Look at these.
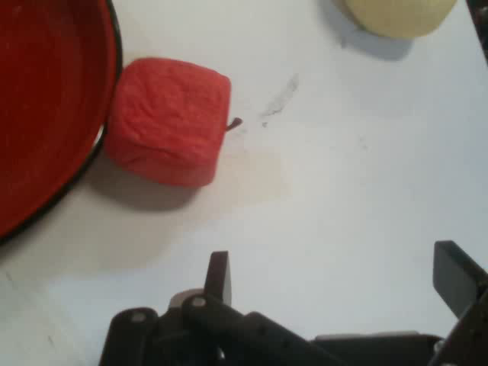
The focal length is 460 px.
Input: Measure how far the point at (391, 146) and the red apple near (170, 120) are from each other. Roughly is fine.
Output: ~0.18 m
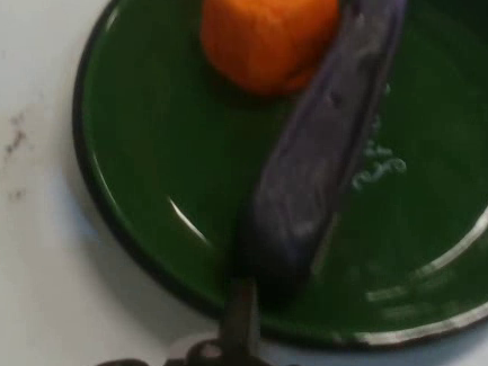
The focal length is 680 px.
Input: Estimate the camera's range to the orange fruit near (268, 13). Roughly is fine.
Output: ~0.28 m
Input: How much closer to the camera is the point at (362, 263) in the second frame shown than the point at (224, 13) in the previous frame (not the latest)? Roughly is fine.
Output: 0.04 m
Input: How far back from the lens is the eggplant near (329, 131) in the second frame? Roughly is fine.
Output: ~0.27 m
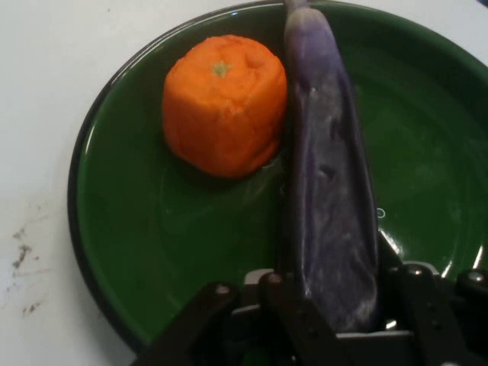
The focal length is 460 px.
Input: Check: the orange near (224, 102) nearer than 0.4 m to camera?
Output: Yes
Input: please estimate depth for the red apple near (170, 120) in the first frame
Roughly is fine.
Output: ~0.23 m
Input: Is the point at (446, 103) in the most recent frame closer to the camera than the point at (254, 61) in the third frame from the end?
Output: Yes
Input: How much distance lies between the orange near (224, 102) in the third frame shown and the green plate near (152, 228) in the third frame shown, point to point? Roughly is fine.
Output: ~0.07 m
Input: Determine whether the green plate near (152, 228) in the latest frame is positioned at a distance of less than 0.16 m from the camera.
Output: No
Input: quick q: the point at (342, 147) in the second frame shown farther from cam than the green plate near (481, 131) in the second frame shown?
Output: No
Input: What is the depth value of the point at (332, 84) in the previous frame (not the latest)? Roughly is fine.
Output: ~0.28 m
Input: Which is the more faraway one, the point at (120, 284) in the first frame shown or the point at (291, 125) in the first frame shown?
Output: The point at (291, 125) in the first frame shown
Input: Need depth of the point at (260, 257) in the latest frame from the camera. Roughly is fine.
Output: ~0.22 m
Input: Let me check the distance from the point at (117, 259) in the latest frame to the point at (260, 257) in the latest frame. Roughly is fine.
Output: ~0.07 m
